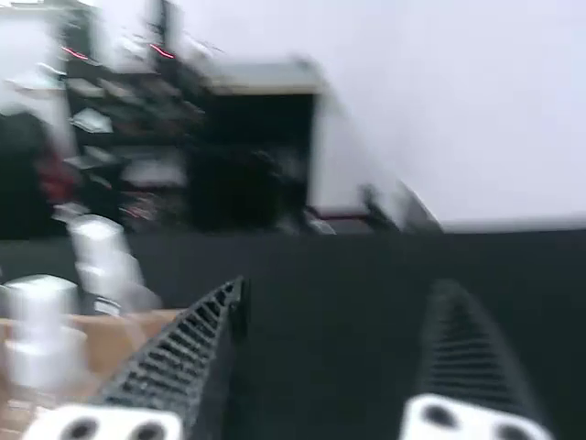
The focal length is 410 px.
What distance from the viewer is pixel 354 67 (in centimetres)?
152.0

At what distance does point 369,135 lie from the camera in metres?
1.62

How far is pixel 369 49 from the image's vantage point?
1496mm

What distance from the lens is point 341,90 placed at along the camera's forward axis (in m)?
1.56

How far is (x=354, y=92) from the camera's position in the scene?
5.102 feet

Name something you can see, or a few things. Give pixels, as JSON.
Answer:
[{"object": "box", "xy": [119, 332]}, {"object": "bottle", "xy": [103, 261]}]

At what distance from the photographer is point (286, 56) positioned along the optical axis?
57.59 inches

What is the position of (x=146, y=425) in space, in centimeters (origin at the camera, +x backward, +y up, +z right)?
(-7.3, -3.6, -2.7)

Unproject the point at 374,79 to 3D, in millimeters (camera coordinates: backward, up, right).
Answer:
(-1527, 520, 275)

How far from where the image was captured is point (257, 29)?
1417 mm

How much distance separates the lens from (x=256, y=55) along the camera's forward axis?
1.45 metres
